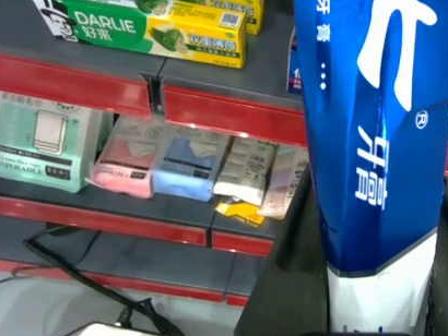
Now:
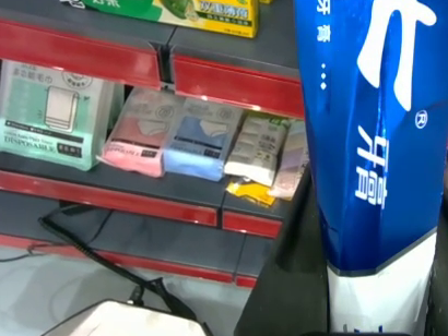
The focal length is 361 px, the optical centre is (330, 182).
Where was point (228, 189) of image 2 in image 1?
[218, 209]
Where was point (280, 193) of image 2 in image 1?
[269, 212]
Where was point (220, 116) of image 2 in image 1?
[209, 136]
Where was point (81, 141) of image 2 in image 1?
[69, 163]
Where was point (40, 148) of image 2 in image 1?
[28, 171]
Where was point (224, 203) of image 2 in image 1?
[213, 223]
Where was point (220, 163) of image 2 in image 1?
[209, 183]
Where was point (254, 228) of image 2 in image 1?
[243, 247]
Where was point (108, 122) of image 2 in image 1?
[97, 145]
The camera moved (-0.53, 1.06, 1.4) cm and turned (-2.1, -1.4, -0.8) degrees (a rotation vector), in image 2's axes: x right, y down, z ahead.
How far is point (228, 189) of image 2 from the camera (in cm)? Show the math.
Match in image 1: (218, 209)
Lens distortion: small
Without the rotation = (218, 209) rotated by (2.1, 1.4, 0.8) degrees = (228, 194)
Disparity in y = 194 - 189 = 5 px, too small to triangulate
Estimated depth: about 72.8 cm
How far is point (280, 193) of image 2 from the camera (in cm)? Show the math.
Match in image 1: (269, 212)
Lens distortion: small
Without the rotation = (269, 212) rotated by (2.1, 1.4, 0.8) degrees = (278, 198)
Disparity in y = 198 - 193 = 5 px, too small to triangulate
Estimated depth: about 70.3 cm
